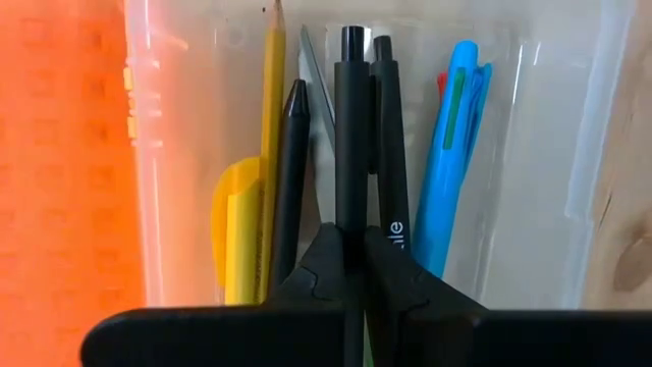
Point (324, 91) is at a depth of 11.6cm.
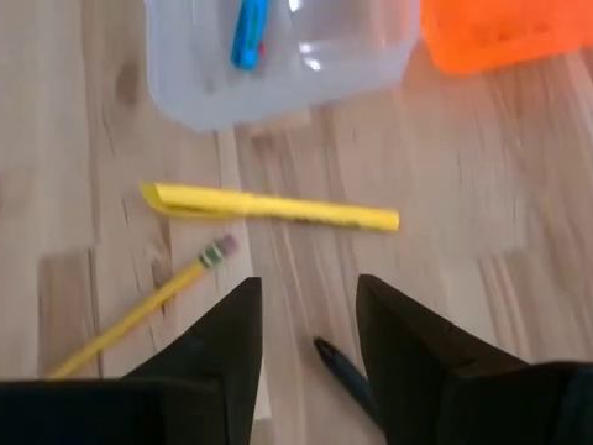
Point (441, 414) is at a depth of 6.2cm.
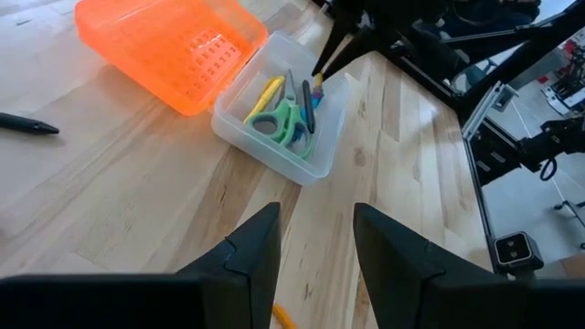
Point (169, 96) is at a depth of 27.2cm.
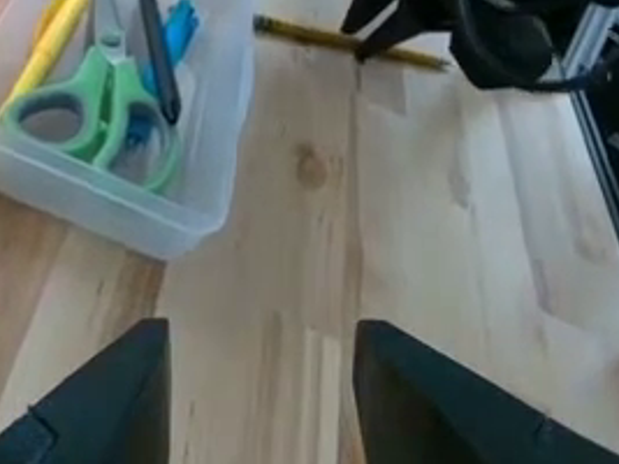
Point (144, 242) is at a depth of 29.8cm.
